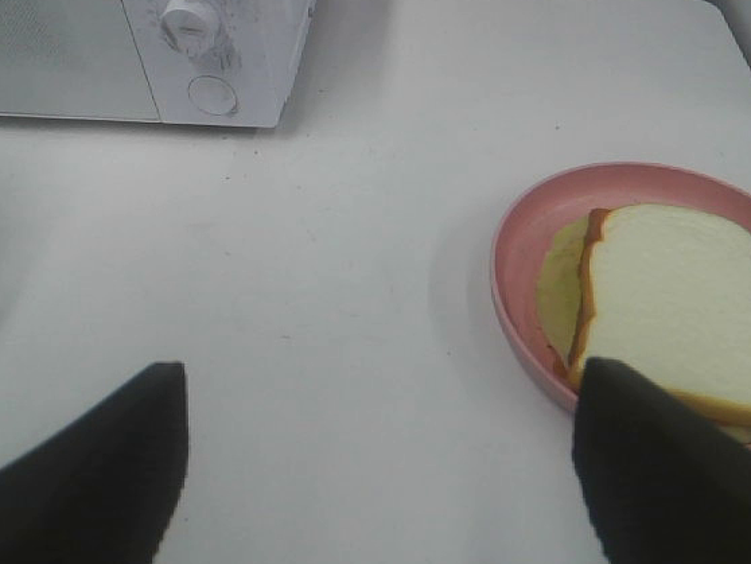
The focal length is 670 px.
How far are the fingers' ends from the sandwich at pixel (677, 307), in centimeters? 29.6 cm
